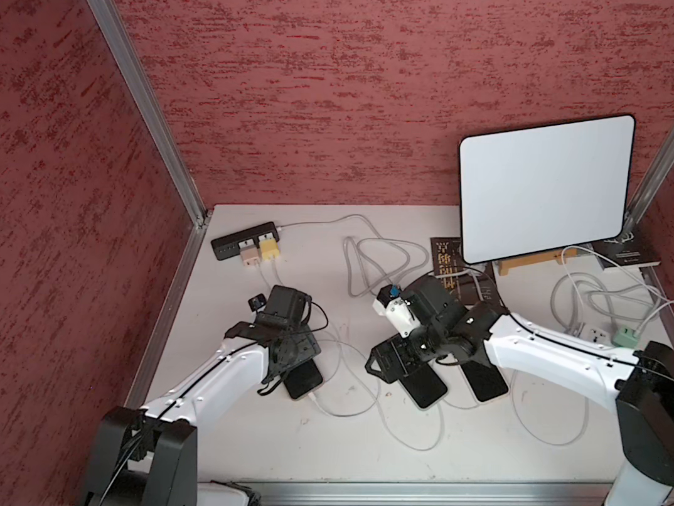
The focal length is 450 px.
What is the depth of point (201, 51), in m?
0.927
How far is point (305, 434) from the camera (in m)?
0.874
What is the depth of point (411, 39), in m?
0.900
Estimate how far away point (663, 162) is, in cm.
111.3
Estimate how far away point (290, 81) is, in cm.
97.2
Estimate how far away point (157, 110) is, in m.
1.009
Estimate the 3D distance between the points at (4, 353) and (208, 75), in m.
0.635
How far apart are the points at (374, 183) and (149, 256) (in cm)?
56.3
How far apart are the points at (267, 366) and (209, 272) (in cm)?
57.1
